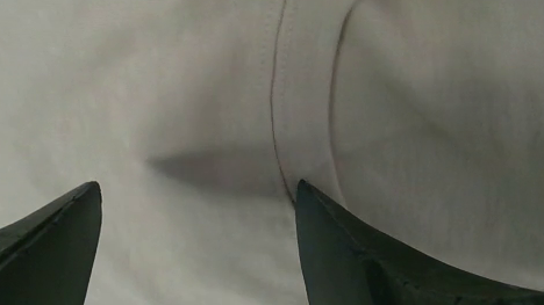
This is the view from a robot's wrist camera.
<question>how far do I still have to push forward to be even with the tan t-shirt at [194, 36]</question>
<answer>Approximately 3.5 centimetres.</answer>
